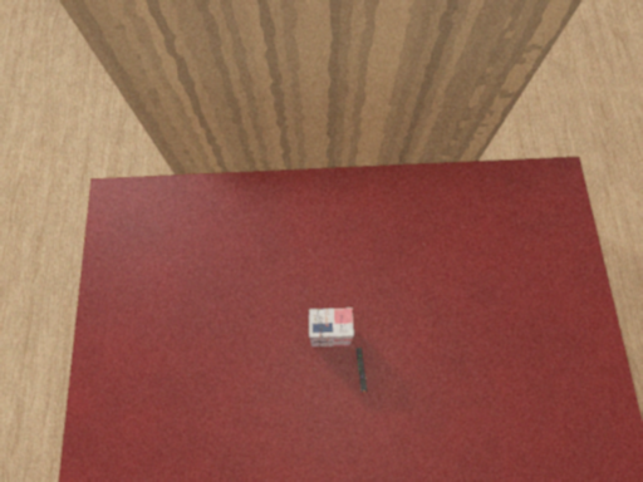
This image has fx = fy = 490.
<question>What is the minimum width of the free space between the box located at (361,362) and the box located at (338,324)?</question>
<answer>1.0 centimeters</answer>
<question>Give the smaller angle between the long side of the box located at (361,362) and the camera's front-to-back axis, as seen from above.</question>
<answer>5°</answer>
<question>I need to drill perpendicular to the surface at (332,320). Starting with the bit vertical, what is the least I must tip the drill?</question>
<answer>0°</answer>
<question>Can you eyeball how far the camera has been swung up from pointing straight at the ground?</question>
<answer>18°</answer>
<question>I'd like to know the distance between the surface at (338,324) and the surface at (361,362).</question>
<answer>9.5 centimeters</answer>
